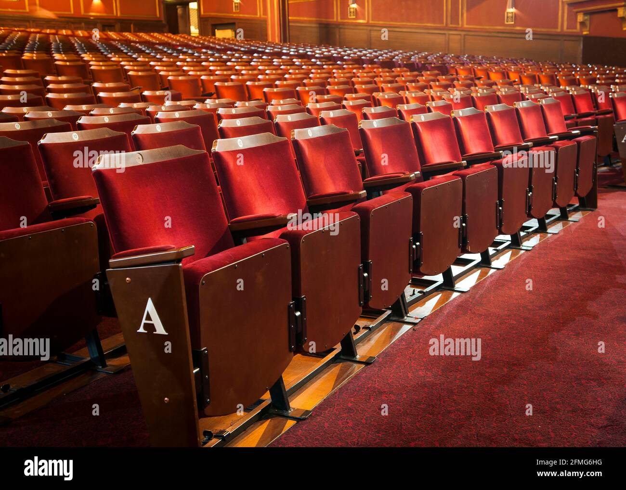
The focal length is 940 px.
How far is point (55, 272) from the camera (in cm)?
370.9
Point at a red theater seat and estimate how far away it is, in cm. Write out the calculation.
Location: (194, 277)
Edges: (133, 153), (256, 399)
Span in pixels = sqrt((256 - 133)^2 + (399 - 153)^2) = 275 px
Real span ≈ 99.2 cm
Depth = focal length * real span / span in pixels = 940 * 99.2 / 275 = 339.1 cm
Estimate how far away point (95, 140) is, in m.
4.465
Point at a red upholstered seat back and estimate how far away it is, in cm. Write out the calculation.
Location: (163, 202)
Edges: (93, 175), (227, 225)
Span in pixels = sqrt((227 - 93)^2 + (225 - 175)^2) = 143 px
Real span ≈ 54.0 cm
Depth = focal length * real span / span in pixels = 940 * 54.0 / 143 = 355.0 cm
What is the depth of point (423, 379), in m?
3.935
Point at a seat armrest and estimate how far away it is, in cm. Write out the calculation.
Location: (152, 257)
Edges: (109, 264), (194, 251)
Span in pixels = sqrt((194 - 109)^2 + (264 - 251)^2) = 86 px
Real span ≈ 27.9 cm
Depth = focal length * real span / span in pixels = 940 * 27.9 / 86 = 305.0 cm
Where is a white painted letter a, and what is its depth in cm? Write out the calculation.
Location: (152, 319)
Edges: (148, 298), (157, 333)
Span in pixels = sqrt((157 - 148)^2 + (333 - 298)^2) = 36 px
Real span ≈ 11.6 cm
Depth = focal length * real span / span in pixels = 940 * 11.6 / 36 = 302.9 cm
